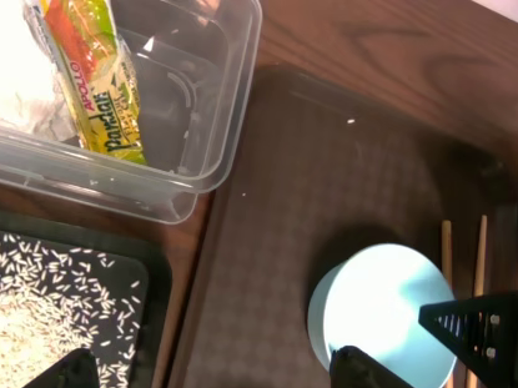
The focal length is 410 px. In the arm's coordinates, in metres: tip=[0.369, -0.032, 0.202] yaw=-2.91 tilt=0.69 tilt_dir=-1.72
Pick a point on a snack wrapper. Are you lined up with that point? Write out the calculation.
Snack wrapper: at (74, 26)
Where the gripper would land if it went straight down: (124, 319)
Error right in the picture ≈ -0.046 m
Error up in the picture ≈ 0.185 m
Picture right, in the arm's axes = (cos(yaw), sin(yaw)) = (cos(-2.91), sin(-2.91)) = (-0.973, -0.230)
Picture up, in the arm's axes = (-sin(yaw), cos(yaw)) = (0.230, -0.973)
Move = error right × picture right + error up × picture up = -0.046 × (-0.973, -0.230) + 0.185 × (0.230, -0.973) = (0.087, -0.169) m
Goal = tip + move = (0.369, -0.032) + (0.087, -0.169) = (0.456, -0.201) m
Length of the move = √(0.087² + (-0.169)²) = 0.190 m
Lined up (within 0.02 m)? 0.190 ≥ 0.02, so no
